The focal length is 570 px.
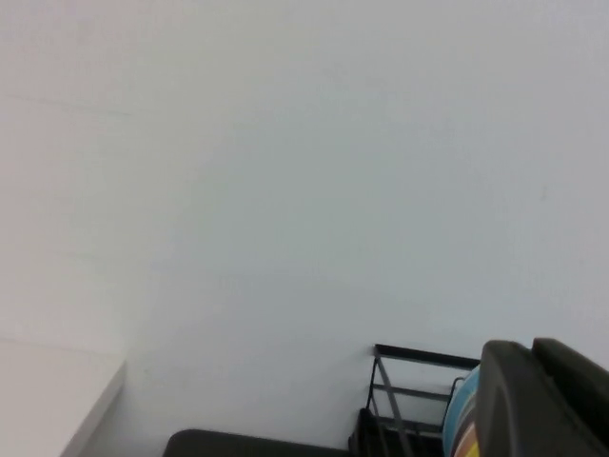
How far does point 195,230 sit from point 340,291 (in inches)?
7.57

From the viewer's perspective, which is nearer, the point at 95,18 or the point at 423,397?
the point at 95,18

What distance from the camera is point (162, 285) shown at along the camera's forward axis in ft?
2.345

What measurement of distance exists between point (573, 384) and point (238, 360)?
2.219 feet

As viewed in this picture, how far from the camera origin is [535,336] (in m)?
0.722

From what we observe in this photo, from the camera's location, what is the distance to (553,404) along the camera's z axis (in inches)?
3.33

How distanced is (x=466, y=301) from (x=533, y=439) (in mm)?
662

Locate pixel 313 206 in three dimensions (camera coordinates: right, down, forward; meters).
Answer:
(0.015, -0.037, 0.679)

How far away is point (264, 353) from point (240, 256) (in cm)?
13.5

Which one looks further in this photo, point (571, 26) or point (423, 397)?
point (423, 397)

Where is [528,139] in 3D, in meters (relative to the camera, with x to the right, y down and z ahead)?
(0.256, -0.110, 0.651)

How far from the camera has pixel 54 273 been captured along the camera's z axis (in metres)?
0.711

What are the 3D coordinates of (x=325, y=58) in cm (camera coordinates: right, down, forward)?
(2.7, -19.5, 62.8)

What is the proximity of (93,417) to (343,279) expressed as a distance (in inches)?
12.94

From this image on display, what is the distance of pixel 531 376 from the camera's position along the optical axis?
9.3 centimetres

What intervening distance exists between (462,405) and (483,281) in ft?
0.563

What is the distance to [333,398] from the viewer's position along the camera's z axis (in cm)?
75.8

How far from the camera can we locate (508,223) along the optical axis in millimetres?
682

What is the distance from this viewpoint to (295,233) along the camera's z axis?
0.690 metres

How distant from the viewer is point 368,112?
0.645m
